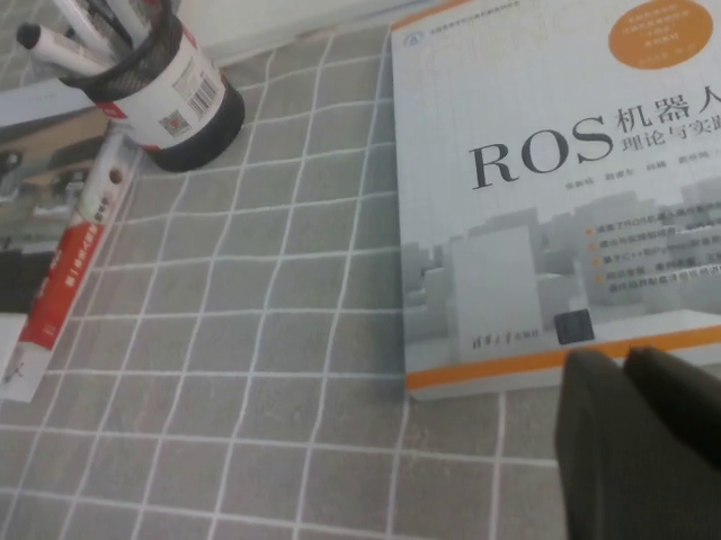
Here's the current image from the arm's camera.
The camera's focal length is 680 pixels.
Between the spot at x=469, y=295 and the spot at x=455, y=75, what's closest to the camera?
Of the spot at x=469, y=295 and the spot at x=455, y=75, the one in front from the camera's view is the spot at x=469, y=295.
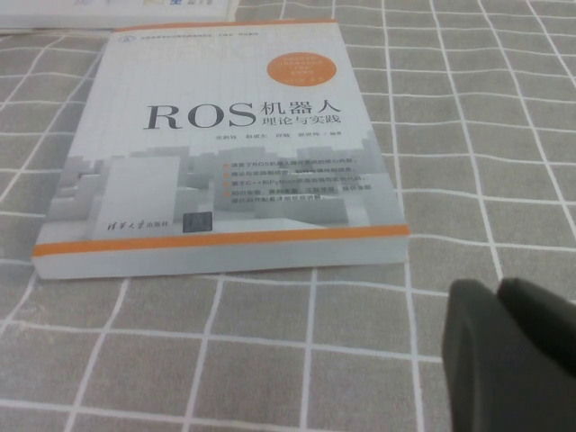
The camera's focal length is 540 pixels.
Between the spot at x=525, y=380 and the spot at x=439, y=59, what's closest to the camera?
Of the spot at x=525, y=380 and the spot at x=439, y=59, the one in front from the camera's view is the spot at x=525, y=380.
